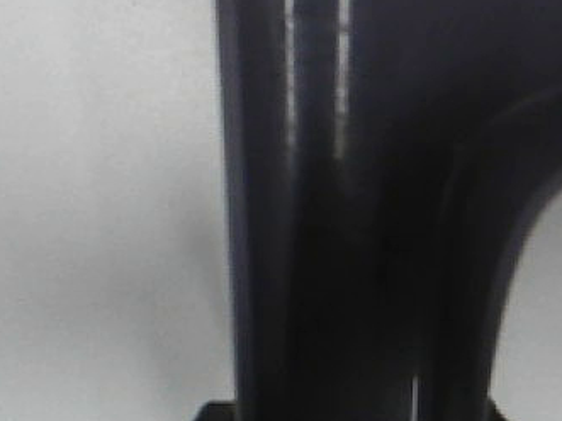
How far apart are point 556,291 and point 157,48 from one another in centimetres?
8.2

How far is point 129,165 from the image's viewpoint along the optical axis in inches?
5.64

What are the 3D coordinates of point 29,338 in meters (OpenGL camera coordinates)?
(-0.045, -0.023, -0.153)

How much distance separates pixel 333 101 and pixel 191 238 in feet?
0.154

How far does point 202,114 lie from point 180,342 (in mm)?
42

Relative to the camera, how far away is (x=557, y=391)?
6.15 inches

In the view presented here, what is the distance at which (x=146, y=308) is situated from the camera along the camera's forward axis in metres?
0.151

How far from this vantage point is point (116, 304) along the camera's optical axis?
15.1 cm

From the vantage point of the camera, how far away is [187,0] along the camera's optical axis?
5.32 inches

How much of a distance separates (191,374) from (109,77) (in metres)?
0.055

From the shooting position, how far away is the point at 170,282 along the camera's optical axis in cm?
15.0

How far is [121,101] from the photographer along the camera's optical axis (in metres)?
0.140

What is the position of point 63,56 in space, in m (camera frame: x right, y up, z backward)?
(-0.034, 0.024, -0.138)

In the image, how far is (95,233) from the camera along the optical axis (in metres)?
0.147

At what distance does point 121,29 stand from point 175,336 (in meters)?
0.054

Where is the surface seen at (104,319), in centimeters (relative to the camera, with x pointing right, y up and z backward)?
(-3.1, -2.0, -15.2)

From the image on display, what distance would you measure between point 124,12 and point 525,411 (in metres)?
0.102

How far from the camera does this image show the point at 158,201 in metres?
0.145
